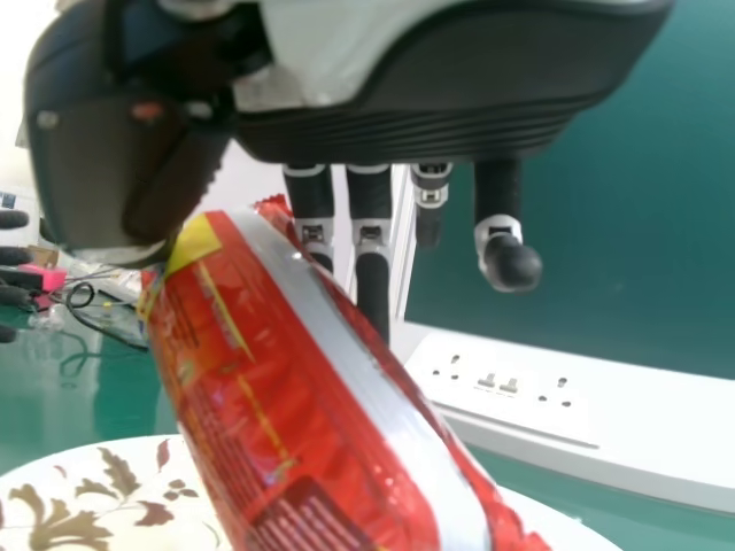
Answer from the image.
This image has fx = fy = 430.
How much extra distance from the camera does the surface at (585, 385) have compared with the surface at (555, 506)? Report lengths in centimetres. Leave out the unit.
10.8
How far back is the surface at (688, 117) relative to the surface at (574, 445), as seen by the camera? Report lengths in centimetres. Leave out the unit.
6.0
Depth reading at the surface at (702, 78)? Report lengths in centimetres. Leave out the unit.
37.3
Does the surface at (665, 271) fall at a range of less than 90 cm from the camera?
yes
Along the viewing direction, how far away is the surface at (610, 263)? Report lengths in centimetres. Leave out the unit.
41.0
